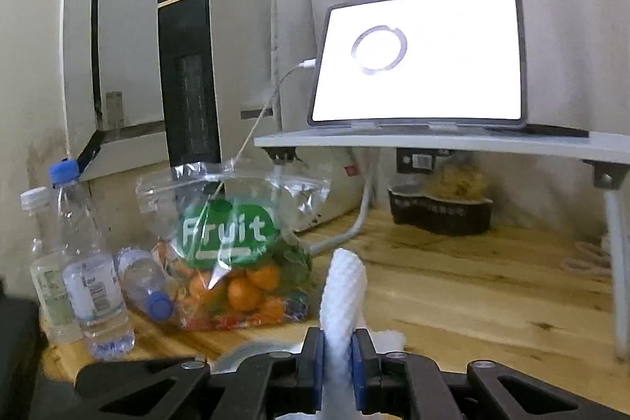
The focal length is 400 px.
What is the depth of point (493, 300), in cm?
46.5
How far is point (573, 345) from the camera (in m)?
0.352
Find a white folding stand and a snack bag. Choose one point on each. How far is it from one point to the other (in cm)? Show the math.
White folding stand: at (611, 154), depth ≈ 25.2 cm
Snack bag: at (237, 263), depth ≈ 41.5 cm
Difference in the image plane ≈ 33.1 cm
Depth difference = 41.5 - 25.2 = 16.3 cm
Total distance = √(difference in the image plane² + depth difference²) = √(33.1² + 16.3²) = 36.9 cm
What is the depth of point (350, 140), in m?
0.401
